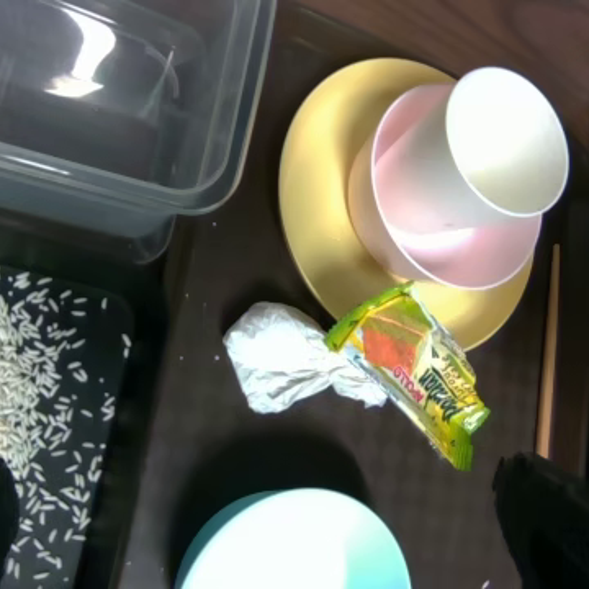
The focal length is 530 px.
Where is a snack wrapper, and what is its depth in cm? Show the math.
Location: (391, 337)
Edge pixels: (397, 402), (454, 342)
Size in pixels = sqrt((454 - 397)^2 + (402 - 342)^2) = 83 px
Actual size ≈ 4.7 cm
Depth = focal length * actual size / size in pixels = 530 * 4.7 / 83 = 30.0 cm
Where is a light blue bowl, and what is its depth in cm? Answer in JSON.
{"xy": [298, 539], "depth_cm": 27.4}
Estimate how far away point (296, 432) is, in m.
0.29
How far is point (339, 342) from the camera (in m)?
0.26
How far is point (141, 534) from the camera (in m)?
0.26
